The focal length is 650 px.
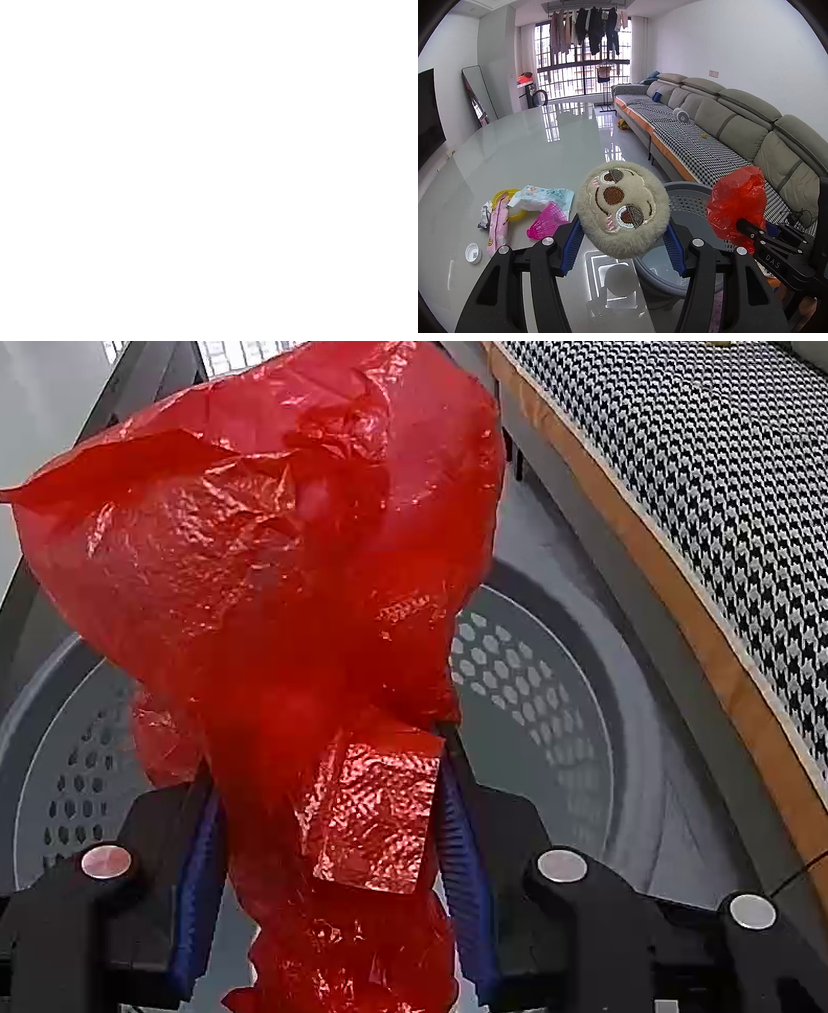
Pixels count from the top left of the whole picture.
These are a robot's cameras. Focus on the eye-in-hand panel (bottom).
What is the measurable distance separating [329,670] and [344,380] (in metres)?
0.045

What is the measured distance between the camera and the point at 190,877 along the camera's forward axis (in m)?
0.074

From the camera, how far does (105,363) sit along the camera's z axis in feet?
1.402

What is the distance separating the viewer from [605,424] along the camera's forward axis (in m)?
0.817

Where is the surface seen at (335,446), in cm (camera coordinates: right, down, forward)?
(-1.1, -3.3, 8.9)

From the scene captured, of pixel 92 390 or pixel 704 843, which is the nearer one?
pixel 92 390

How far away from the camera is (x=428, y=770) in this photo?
95mm

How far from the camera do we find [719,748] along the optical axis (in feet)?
2.332

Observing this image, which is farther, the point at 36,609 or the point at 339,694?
the point at 36,609

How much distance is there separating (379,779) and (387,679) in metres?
0.015

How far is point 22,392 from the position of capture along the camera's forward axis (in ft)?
1.393

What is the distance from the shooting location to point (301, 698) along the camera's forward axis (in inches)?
3.58

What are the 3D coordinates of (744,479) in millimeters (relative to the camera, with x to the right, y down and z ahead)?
(409, -223, 681)

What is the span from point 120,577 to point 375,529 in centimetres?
3.7

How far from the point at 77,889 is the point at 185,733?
0.113 ft

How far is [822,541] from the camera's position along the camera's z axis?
0.609 metres

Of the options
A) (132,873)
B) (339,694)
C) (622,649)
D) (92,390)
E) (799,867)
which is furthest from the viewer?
(799,867)
